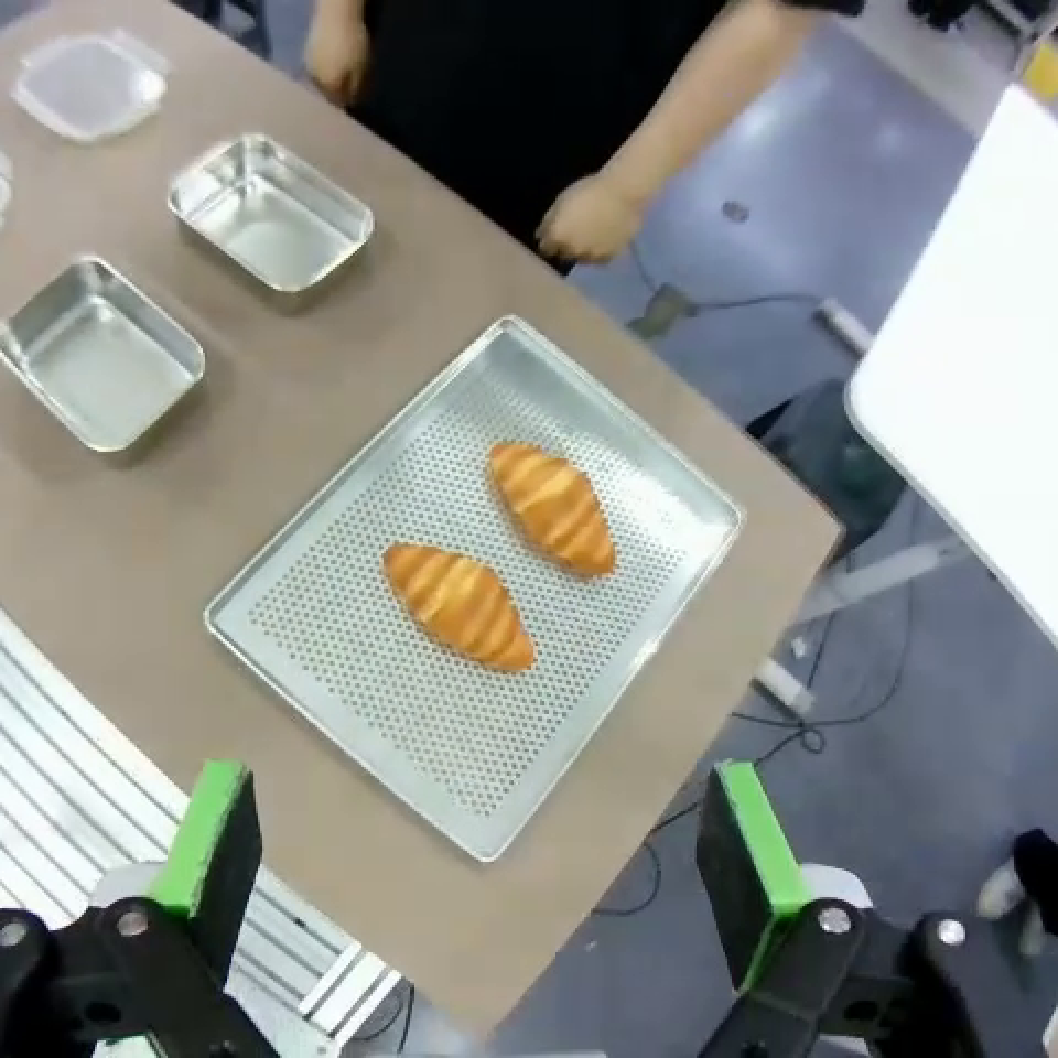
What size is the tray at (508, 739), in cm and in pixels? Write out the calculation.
Real size ~ 30.8 cm
Edges: (351, 462), (620, 697)
Size in the image = sqrt((620 - 351)**2 + (697 - 462)**2) = 357 px
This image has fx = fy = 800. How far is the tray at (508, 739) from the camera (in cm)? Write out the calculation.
Distance from the camera = focal length * real size / size in the image = 800 * 30.8 / 357 = 69.0 cm
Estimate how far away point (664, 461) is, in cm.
75.0
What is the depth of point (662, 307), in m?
1.931
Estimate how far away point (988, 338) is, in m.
0.938
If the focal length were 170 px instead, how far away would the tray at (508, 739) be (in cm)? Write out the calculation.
Distance from the camera = focal length * real size / size in the image = 170 * 30.8 / 357 = 14.7 cm
